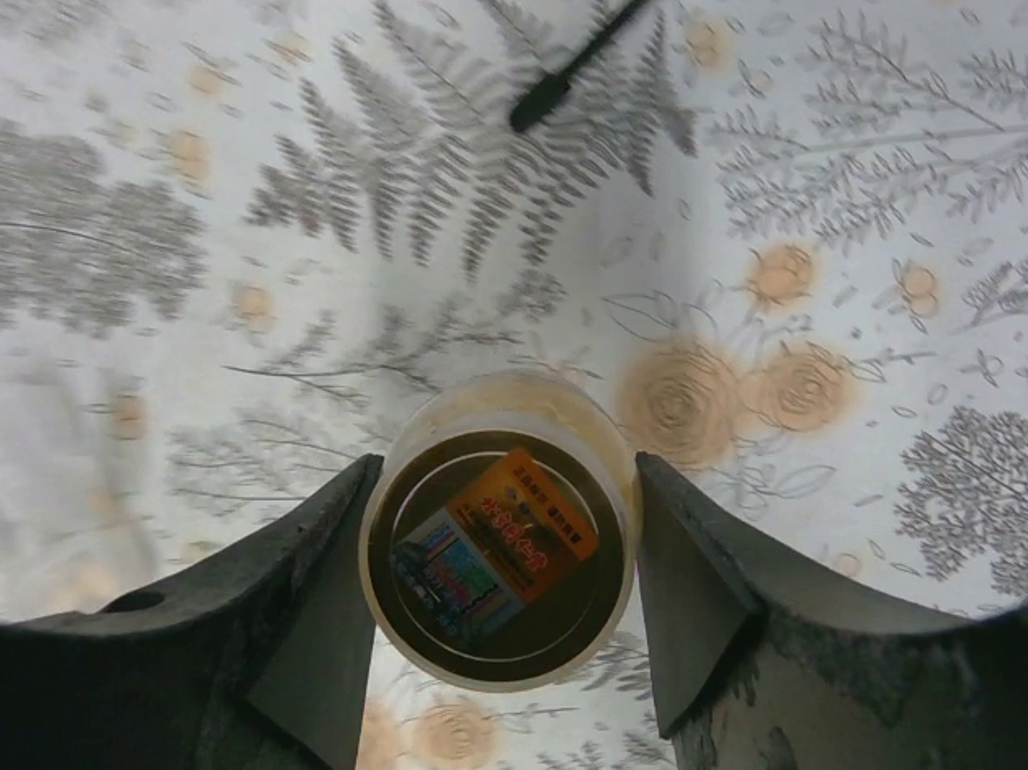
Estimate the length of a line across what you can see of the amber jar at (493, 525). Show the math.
Physical span ≈ 4.2 cm
Opposite edges: (383, 463), (628, 601)
Apparent span = √((628 - 383)² + (601 - 463)²) = 281 px
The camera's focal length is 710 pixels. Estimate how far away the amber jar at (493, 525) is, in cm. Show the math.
Depth = focal length · physical span / apparent span = 710 · 4.2 / 281 = 10.6 cm
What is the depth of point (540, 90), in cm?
22.7
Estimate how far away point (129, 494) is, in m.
0.257
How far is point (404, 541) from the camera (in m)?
0.105
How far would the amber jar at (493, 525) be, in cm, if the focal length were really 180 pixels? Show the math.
Depth = focal length · physical span / apparent span = 180 · 4.2 / 281 = 2.7 cm
